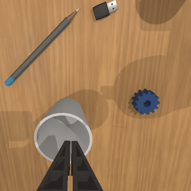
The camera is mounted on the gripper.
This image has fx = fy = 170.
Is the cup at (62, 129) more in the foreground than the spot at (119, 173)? Yes.
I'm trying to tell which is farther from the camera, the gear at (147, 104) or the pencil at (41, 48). Comparing the pencil at (41, 48) and the gear at (147, 104), the more distant object is the gear.
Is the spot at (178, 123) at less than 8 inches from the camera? No.
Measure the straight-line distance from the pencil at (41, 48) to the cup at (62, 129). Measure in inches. The Euclidean distance from the pencil at (41, 48) to the cup at (62, 129) measures 4.8 inches.
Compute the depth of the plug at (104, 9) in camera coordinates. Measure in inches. The depth of the plug at (104, 9) is 8.5 inches.
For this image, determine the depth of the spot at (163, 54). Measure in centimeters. The z-distance from the camera to the spot at (163, 54) is 24.9 centimeters.
